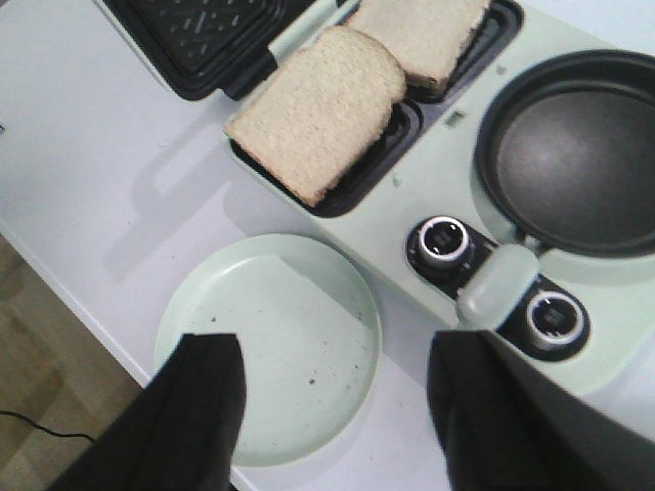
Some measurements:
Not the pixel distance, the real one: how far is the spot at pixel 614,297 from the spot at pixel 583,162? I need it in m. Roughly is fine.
0.10
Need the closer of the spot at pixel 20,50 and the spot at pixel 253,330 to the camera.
spot at pixel 253,330
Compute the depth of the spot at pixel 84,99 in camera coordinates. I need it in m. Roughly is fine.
0.55
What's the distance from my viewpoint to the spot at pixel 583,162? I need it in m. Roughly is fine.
0.36
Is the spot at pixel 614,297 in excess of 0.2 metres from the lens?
yes
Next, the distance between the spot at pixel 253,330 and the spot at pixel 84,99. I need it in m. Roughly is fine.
0.33
